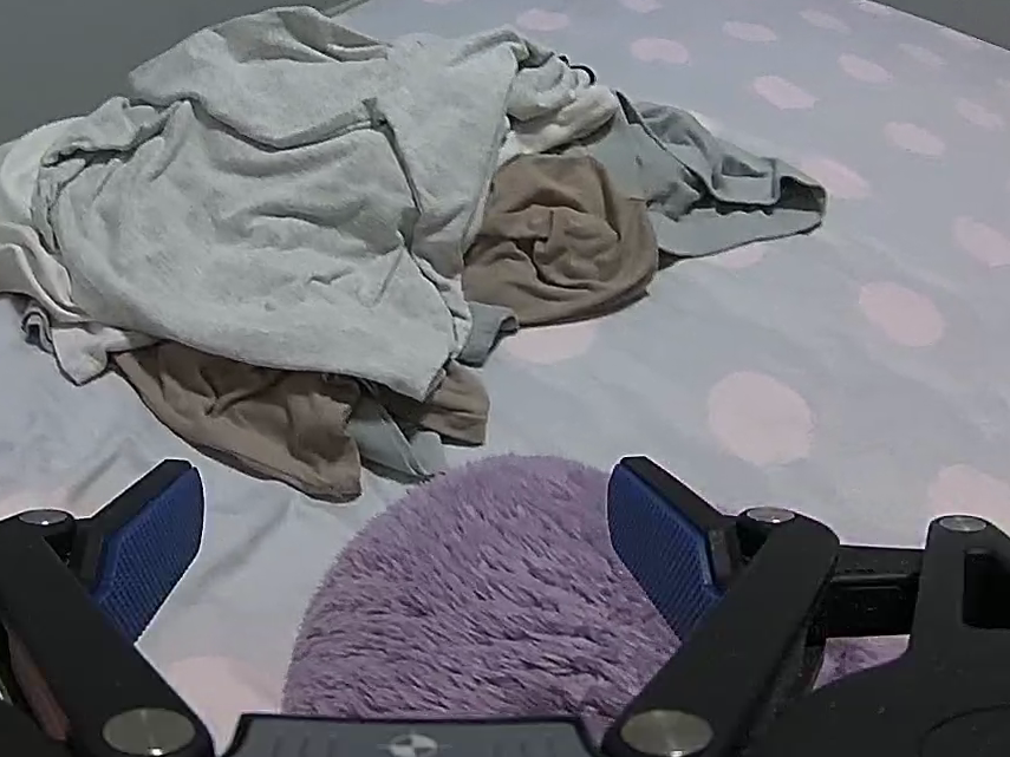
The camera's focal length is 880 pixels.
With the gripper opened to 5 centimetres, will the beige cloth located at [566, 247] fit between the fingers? Nope
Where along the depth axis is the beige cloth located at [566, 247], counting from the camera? Depth: 54.5 centimetres.
